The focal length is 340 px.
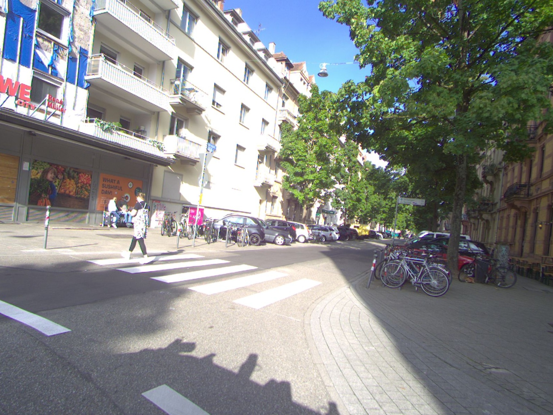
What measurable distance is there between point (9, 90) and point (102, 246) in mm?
5593

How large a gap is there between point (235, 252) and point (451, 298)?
749 centimetres

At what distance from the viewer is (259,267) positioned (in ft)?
33.2

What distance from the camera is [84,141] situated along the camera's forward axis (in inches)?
514

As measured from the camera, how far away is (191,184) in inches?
881

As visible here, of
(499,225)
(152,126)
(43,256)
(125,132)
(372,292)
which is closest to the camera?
(43,256)

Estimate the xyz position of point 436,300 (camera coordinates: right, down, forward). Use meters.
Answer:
(3.87, 2.17, 8.47)

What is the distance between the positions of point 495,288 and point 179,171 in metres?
17.1

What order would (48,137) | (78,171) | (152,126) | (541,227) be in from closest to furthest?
1. (48,137)
2. (78,171)
3. (152,126)
4. (541,227)

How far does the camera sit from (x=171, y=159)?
19555 millimetres

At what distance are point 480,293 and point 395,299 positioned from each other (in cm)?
404

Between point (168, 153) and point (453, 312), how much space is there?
16.6 meters

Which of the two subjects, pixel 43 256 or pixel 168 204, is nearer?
pixel 43 256

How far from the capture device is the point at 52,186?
44.8 ft

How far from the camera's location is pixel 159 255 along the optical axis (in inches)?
388

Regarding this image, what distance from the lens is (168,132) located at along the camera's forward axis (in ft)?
65.5

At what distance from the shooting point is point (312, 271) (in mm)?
10929

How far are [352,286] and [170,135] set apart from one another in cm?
1433

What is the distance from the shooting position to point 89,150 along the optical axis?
1514 cm

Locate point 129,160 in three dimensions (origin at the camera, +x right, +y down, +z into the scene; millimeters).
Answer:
(-7618, -2340, 17269)

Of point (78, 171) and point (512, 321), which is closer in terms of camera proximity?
point (512, 321)

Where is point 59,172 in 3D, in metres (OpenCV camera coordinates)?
(-9.18, -1.43, 13.92)

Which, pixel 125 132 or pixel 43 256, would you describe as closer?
pixel 43 256
